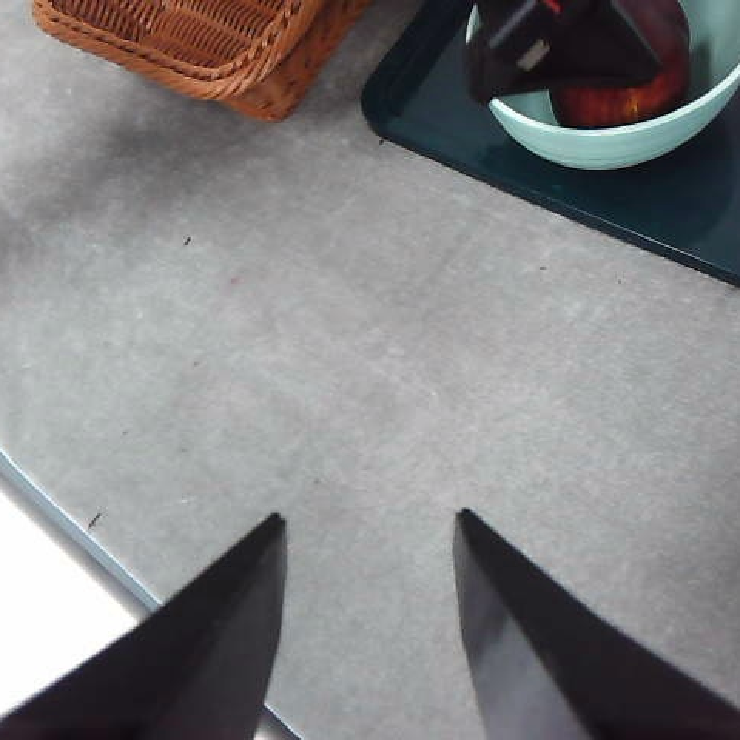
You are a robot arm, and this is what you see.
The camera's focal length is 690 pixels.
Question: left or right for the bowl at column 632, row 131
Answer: right

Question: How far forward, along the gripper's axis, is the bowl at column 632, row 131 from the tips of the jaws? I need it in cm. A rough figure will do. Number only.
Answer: 18

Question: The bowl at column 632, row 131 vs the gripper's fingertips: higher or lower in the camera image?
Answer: higher

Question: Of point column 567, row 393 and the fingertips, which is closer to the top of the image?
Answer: point column 567, row 393

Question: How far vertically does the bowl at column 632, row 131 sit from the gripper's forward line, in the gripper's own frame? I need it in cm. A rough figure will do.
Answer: up by 6

